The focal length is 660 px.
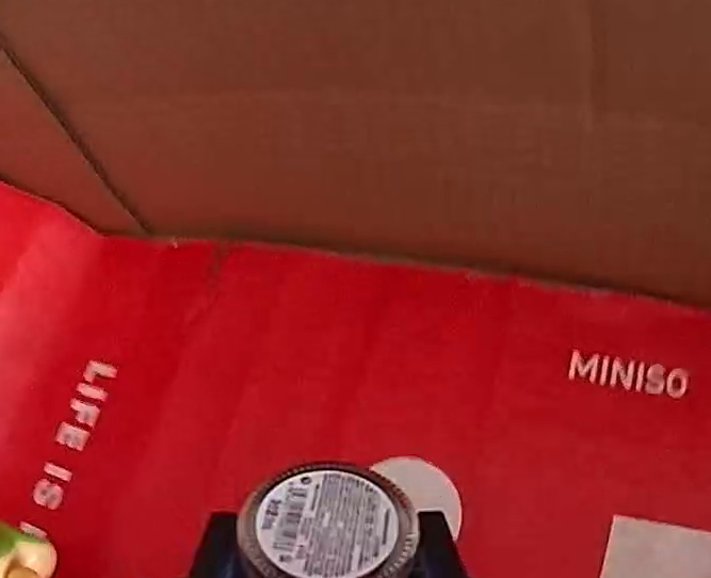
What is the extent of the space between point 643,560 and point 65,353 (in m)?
0.203

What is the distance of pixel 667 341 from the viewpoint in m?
0.170

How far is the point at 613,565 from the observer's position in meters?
0.145

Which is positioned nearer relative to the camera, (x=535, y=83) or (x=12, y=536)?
(x=535, y=83)

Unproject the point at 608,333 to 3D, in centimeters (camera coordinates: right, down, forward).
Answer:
(7.2, 1.1, 17.6)

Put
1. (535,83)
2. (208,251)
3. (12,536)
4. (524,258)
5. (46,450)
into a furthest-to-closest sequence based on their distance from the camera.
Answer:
(208,251) → (46,450) → (524,258) → (12,536) → (535,83)

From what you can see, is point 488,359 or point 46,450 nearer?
point 488,359

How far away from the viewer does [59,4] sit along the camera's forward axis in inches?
5.78

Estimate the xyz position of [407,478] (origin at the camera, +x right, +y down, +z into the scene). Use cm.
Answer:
(1.4, 5.0, 17.0)

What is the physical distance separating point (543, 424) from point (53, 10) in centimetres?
17.2

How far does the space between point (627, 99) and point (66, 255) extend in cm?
20.6

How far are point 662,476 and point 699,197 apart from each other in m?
0.072

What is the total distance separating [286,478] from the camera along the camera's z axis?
11.2 cm

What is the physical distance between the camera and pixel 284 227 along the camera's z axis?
0.212 meters

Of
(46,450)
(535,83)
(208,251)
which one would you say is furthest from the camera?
(208,251)

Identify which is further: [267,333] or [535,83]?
[267,333]

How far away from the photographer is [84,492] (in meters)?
0.191

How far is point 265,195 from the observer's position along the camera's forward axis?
0.200 metres

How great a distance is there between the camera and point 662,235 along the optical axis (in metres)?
0.153

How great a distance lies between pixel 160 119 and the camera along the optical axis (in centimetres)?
18.1

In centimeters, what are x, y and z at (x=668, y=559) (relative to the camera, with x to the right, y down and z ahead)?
(8.1, 6.6, 14.2)

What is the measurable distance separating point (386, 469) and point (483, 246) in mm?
69

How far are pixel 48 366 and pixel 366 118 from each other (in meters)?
0.150
